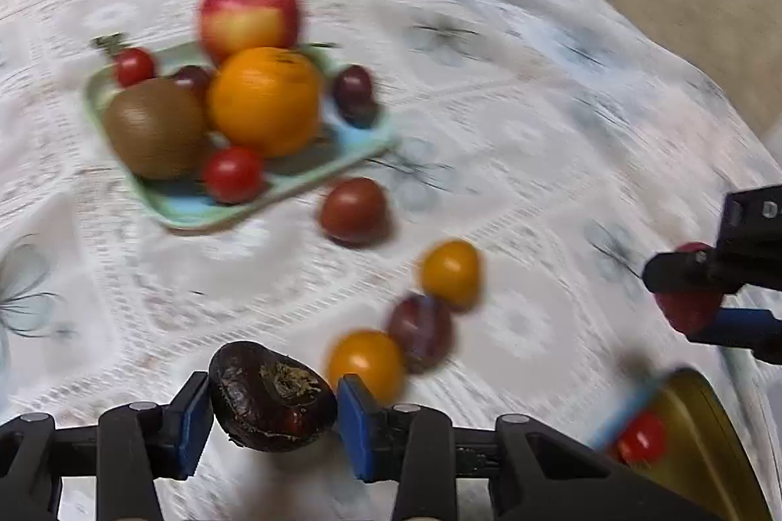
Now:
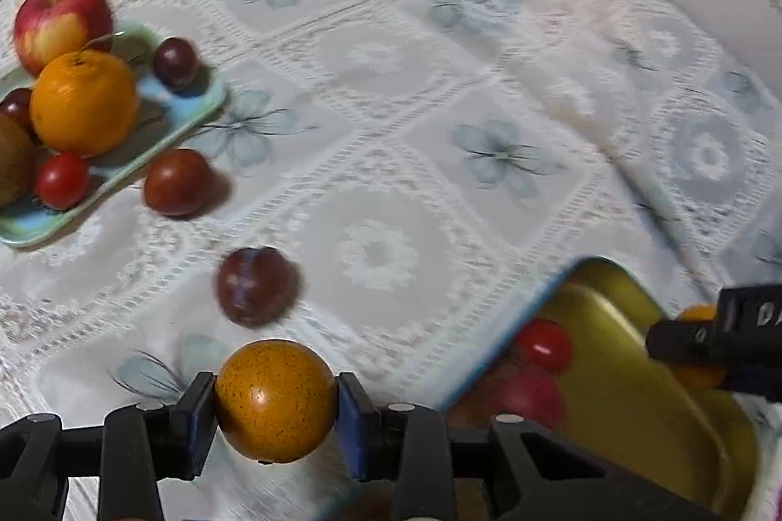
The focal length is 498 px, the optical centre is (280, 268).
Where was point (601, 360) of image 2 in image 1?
[672, 459]
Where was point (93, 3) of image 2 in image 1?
[290, 5]
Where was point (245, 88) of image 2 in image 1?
[411, 134]
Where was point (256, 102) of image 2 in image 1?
[422, 151]
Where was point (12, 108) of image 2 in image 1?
[185, 83]
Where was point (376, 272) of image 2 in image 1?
[517, 341]
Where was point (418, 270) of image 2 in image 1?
[550, 347]
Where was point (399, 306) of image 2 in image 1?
[533, 377]
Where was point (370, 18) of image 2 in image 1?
[520, 99]
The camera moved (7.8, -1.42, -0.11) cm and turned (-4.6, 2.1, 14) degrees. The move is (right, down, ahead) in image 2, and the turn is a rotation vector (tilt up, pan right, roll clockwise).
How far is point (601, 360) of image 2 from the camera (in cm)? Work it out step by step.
Same point in image 1: (672, 459)
Lens distortion: too large to triangulate
Depth by eye ≈ 25.6 cm
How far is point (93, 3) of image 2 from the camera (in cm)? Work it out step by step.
Same point in image 1: (290, 5)
Lens distortion: too large to triangulate
Depth by eye ≈ 28.0 cm
